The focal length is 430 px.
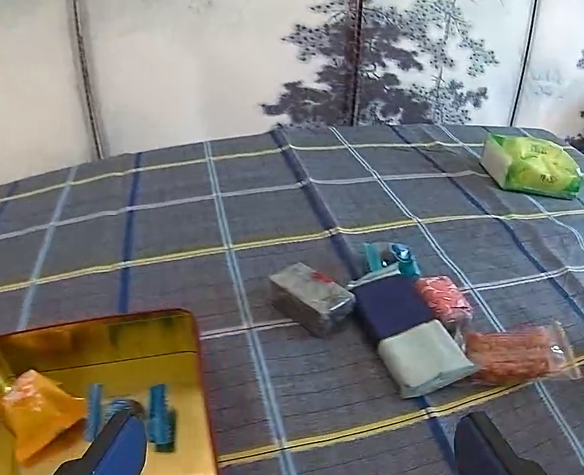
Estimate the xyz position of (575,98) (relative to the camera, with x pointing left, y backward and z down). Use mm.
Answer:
(-814, -1001, -441)

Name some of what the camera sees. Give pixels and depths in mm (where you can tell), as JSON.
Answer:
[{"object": "gold toffee tin", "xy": [192, 356]}, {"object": "green pack", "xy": [532, 164], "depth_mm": 520}, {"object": "orange packet", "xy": [39, 414], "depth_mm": 231}, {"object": "blue candy", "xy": [158, 415], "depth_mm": 250}]

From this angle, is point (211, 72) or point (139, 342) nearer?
point (139, 342)

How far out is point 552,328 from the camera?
29.8 centimetres

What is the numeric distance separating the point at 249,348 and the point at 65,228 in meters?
0.294

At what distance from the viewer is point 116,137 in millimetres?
745

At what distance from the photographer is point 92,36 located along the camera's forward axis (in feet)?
2.054

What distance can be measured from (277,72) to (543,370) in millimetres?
670

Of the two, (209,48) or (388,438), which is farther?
(209,48)

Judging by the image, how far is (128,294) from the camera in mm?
364

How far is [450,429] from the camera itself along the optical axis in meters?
0.256

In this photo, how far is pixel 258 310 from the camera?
350mm

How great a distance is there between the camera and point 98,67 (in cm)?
66.2

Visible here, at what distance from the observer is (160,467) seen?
0.766 ft

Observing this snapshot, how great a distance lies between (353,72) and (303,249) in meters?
0.511

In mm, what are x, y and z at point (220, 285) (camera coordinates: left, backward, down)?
(64, -376, 42)

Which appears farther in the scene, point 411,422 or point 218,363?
point 218,363

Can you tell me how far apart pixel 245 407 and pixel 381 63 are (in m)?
0.732
